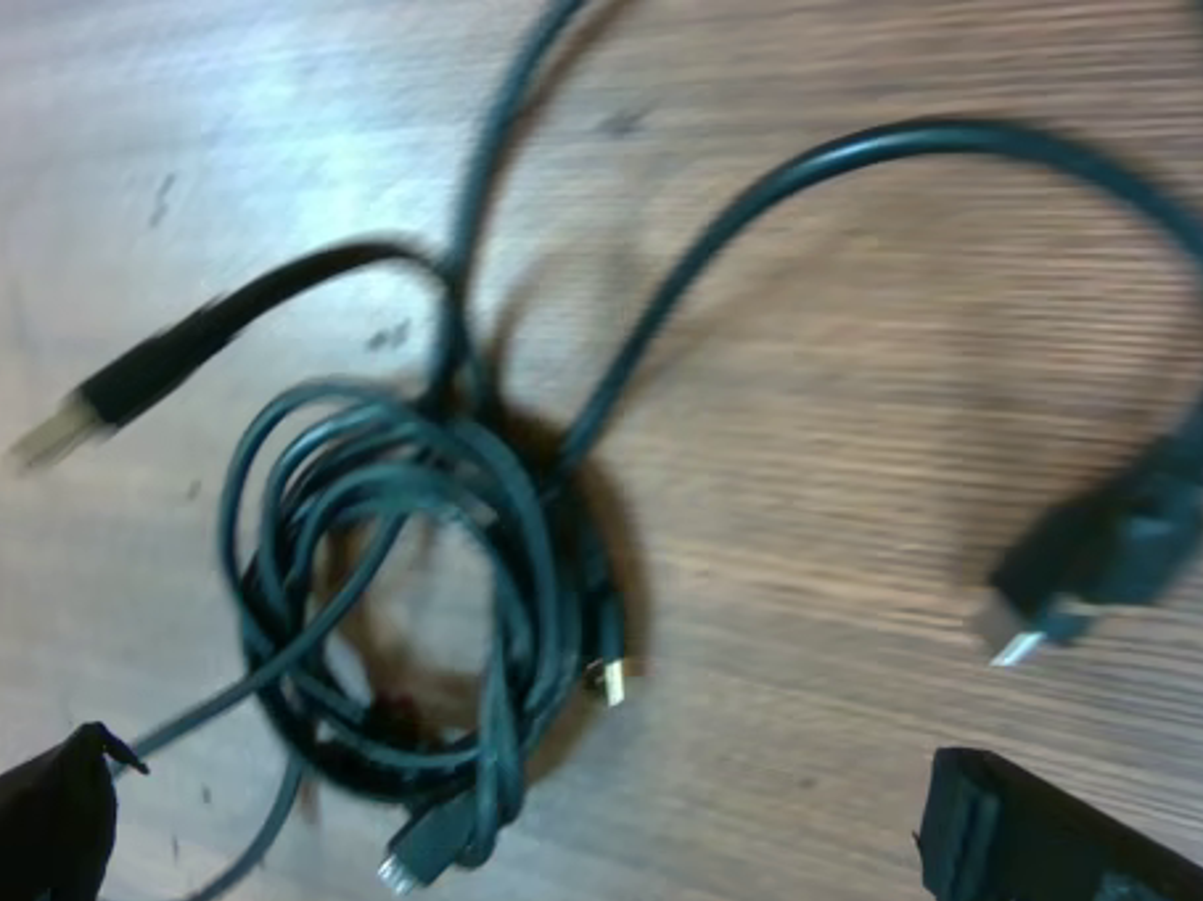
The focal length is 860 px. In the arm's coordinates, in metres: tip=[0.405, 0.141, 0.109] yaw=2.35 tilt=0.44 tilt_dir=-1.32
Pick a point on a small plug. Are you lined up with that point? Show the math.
Small plug: pixel (1101, 556)
Spot straight below the gripper: (723, 524)
Gap right in the image ≈ 0.069 m
Gap up in the image ≈ 0.010 m, ignoring height (the point only appears below the landing spot because of the viewpoint)
Image right, in the arm's axes = (cos(yaw), sin(yaw)) = (cos(2.35), sin(2.35)) = (-0.703, 0.711)
Image up, in the arm's axes = (-sin(yaw), cos(yaw)) = (-0.711, -0.703)
Move = gap right · image right + gap up · image up = 0.069 · (-0.703, 0.711) + 0.010 · (-0.711, -0.703) = (-0.056, 0.042) m
Goal = tip + move = (0.405, 0.141) + (-0.056, 0.042) = (0.349, 0.183) m
Distance to move = √((-0.056)² + 0.042²) = 0.070 m
Lined up (within 0.02 m)? 0.070 ≥ 0.02, so no
